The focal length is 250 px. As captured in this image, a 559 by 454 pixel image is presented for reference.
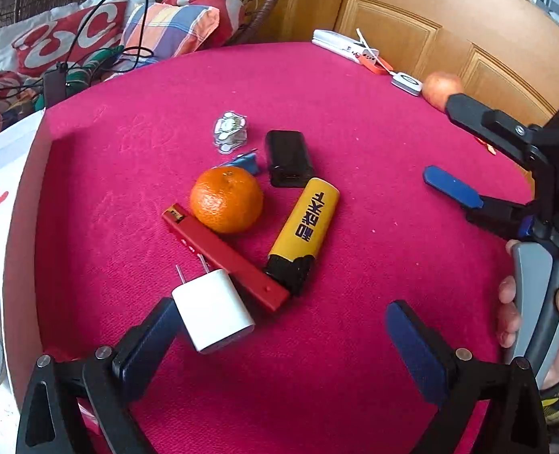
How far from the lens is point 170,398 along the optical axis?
87 millimetres

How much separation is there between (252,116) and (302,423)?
0.244 meters

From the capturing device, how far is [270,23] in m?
0.552

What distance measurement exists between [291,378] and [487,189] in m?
0.329

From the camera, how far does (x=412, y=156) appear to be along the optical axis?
0.235 metres

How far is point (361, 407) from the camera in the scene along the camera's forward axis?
0.097 meters

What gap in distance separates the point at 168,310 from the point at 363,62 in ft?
1.768

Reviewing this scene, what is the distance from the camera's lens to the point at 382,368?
11.1 cm

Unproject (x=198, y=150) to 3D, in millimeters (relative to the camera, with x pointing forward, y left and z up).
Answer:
(184, 64, 61)

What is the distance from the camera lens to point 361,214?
17.2 cm

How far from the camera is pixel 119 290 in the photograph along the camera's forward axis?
0.112 metres

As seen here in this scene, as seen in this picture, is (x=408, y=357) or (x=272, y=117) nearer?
(x=408, y=357)

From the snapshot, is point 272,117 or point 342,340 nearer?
point 342,340

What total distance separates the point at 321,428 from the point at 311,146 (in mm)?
207

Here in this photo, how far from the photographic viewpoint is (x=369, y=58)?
0.415m

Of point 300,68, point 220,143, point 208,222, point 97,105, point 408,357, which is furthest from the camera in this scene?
point 300,68

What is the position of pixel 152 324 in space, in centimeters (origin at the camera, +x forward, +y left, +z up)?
(8.3, 5.0, -3.8)

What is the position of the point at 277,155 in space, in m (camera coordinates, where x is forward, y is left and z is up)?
(0.164, 0.001, 0.049)

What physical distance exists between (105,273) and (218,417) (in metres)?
0.099

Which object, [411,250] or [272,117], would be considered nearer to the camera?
[411,250]

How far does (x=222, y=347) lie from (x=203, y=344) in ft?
0.064

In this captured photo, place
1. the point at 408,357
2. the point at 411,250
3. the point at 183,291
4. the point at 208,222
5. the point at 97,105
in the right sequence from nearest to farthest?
the point at 408,357
the point at 183,291
the point at 208,222
the point at 411,250
the point at 97,105

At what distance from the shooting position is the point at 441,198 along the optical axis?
20.3 centimetres
